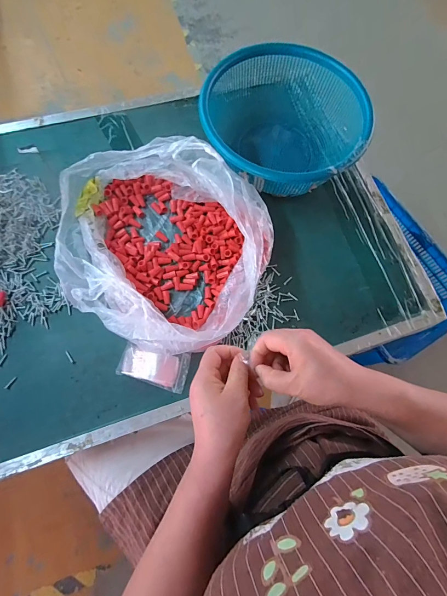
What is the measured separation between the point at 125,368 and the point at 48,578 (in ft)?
3.465

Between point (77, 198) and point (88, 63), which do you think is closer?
point (77, 198)

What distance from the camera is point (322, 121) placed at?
24.71 inches

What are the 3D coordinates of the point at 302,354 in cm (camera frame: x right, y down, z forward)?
(8.1, 5.8, 31.7)

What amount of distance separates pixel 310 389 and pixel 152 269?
0.321 meters

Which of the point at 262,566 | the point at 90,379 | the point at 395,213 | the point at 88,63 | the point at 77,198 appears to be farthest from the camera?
the point at 88,63

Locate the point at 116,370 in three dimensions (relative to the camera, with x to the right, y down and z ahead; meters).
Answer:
(-0.161, 0.109, 0.465)

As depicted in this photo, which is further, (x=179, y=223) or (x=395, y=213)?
(x=395, y=213)

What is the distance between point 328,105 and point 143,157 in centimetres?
37.7

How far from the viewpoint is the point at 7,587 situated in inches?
38.72

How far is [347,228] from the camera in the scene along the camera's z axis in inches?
22.48

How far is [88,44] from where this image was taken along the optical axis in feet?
5.910

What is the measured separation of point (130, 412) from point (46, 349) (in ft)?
0.537

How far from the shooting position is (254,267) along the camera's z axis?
44.3 centimetres

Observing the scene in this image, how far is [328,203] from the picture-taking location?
57.7 cm

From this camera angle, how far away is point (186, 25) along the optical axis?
1807 millimetres

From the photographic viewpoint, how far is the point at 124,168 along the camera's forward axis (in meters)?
0.534

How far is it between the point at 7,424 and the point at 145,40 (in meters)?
2.152

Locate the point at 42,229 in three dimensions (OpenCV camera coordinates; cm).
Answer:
(-31.1, -11.8, 52.9)

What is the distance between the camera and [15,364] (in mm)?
465

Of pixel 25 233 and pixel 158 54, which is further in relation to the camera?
pixel 158 54

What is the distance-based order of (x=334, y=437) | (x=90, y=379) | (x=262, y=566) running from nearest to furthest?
(x=262, y=566) → (x=334, y=437) → (x=90, y=379)

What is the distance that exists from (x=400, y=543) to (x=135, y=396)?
375mm
